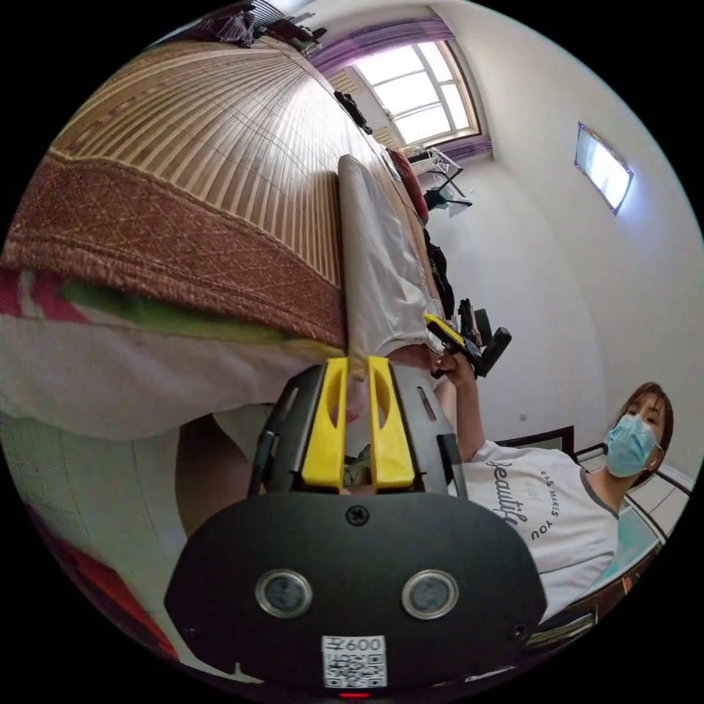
Operator: What's the depth to the spot at pixel (405,528) in cm?
Robot: 4.3 centimeters
